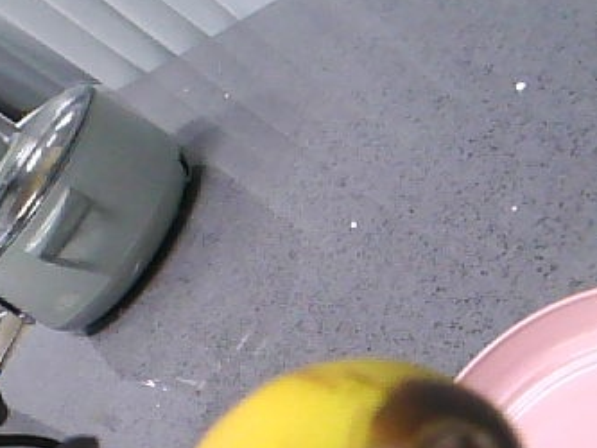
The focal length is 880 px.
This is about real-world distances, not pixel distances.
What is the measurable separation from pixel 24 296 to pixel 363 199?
42.6 centimetres

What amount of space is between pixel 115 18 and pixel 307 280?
78.0 centimetres

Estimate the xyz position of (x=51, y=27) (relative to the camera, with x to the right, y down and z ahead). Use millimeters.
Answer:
(-389, -308, 1389)

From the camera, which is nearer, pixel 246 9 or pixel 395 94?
pixel 395 94

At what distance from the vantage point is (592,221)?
448mm

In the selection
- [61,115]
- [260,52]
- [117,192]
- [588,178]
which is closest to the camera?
[588,178]

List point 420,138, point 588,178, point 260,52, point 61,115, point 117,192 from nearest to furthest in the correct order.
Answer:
point 588,178 < point 420,138 < point 117,192 < point 61,115 < point 260,52

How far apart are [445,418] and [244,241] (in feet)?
2.240

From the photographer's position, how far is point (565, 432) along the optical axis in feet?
1.250

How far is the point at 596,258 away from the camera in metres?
0.431

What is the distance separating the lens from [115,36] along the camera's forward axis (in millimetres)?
1324

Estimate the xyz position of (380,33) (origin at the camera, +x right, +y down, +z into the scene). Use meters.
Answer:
(0.070, -0.164, 0.770)

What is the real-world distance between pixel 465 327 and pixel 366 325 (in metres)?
0.085

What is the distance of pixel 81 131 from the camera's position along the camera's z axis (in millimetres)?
865

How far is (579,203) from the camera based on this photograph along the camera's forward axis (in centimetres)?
46.2

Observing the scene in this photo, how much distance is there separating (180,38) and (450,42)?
0.644m

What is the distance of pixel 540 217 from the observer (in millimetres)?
479

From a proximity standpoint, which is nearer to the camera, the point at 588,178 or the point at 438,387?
the point at 438,387

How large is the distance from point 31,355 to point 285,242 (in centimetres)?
49.6

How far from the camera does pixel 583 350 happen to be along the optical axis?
0.388 meters

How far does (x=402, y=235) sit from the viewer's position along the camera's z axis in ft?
1.876

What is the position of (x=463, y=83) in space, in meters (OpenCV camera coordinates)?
(0.113, -0.096, 0.617)
